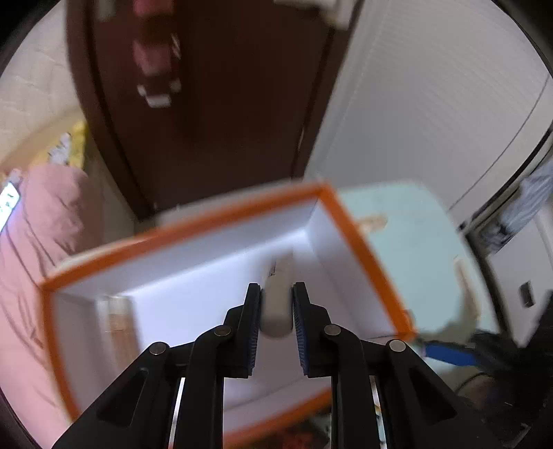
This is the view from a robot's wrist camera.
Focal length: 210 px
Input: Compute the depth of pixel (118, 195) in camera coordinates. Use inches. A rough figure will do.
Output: It's 24 in away.
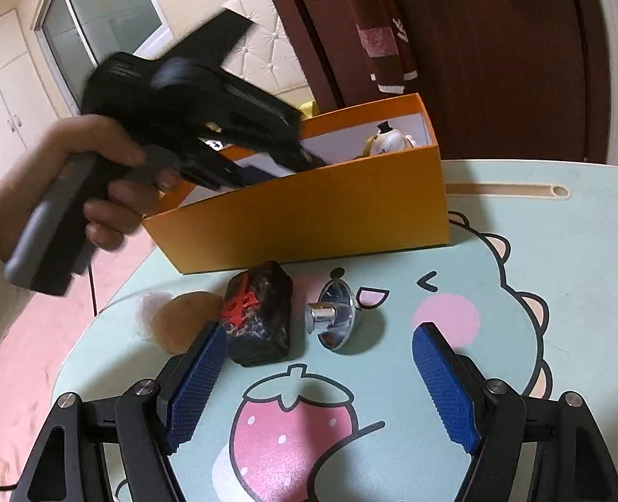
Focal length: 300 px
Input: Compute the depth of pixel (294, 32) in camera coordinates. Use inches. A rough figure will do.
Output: It's 24 in away.
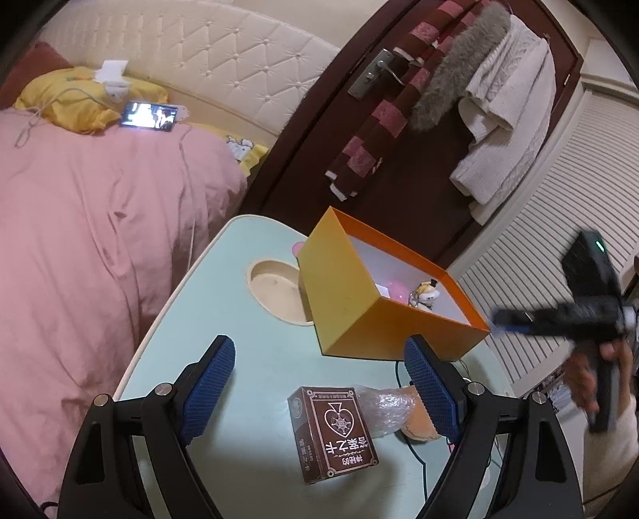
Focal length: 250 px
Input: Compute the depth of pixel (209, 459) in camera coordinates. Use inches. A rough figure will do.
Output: It's 3 in away.
